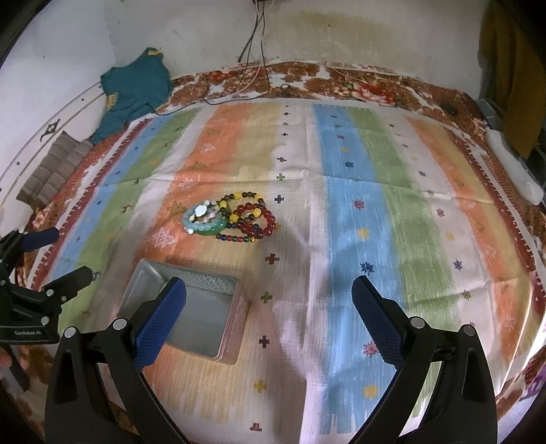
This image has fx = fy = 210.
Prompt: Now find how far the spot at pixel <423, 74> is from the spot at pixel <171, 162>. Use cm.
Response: 118.6 cm

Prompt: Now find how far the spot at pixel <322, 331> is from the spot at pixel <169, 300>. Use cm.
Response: 19.9 cm

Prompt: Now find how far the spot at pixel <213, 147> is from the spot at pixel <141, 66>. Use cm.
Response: 90.8 cm

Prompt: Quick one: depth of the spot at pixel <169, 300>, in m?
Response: 0.089 m

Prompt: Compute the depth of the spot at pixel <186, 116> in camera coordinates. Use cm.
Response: 61.9 cm

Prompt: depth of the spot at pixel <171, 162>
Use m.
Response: 0.460 m

